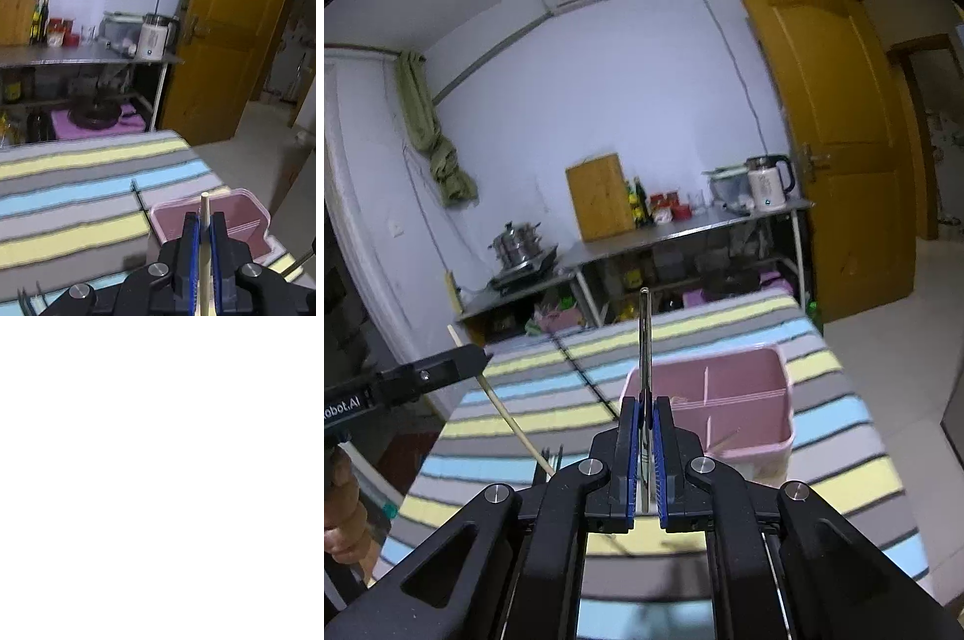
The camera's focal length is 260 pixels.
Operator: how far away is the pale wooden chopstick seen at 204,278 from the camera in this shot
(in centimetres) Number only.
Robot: 11.9
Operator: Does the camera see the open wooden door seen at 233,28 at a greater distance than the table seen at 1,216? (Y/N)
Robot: Y
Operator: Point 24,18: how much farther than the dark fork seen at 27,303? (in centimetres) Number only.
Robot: 85.2
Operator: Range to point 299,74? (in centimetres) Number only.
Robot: 344.1
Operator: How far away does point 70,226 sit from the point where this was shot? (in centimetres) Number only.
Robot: 41.1
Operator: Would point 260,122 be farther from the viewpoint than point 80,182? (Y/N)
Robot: Y
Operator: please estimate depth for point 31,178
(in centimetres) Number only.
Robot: 48.3
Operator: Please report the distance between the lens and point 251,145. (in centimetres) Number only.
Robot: 224.5
